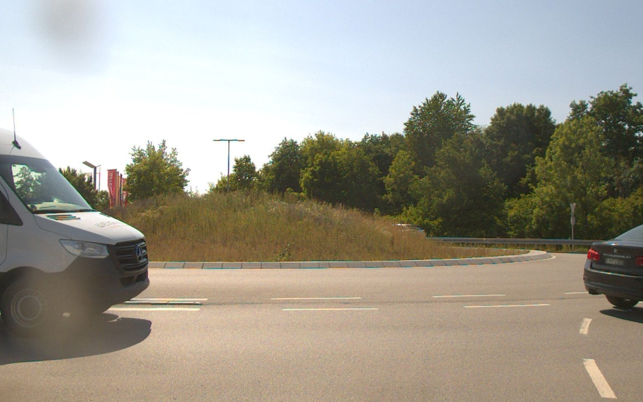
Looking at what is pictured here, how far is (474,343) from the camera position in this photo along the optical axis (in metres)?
7.68

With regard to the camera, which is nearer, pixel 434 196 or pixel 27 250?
pixel 27 250

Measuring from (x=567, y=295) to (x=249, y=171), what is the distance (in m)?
67.3

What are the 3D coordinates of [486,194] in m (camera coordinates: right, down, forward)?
(13.69, -0.51, 55.69)

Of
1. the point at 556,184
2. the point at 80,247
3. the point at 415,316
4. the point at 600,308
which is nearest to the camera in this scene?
the point at 80,247

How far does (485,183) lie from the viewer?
55649 mm

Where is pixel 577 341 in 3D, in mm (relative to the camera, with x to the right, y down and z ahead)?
(2976, 1563, 7808)

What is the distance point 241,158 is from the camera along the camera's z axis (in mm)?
79766

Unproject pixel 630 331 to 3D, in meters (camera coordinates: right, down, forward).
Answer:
(3.96, 1.59, 8.61)

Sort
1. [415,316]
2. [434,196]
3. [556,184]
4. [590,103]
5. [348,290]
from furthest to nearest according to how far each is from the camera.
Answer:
[590,103]
[434,196]
[556,184]
[348,290]
[415,316]

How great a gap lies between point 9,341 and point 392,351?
4.36 m

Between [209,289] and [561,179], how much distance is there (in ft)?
124

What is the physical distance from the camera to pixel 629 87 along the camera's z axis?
216ft

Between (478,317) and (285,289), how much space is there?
4417 mm

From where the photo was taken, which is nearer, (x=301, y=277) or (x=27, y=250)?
(x=27, y=250)

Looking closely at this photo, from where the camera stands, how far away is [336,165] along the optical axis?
70778 mm

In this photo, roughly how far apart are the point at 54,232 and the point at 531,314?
6.64m

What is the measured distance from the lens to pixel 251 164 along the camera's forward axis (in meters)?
77.9

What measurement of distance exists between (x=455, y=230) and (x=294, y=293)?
41.5m

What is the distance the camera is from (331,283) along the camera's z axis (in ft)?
45.7

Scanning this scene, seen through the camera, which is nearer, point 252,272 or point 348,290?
point 348,290

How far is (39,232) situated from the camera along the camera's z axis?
7791 mm

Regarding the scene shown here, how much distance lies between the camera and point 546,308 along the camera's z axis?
10556 mm
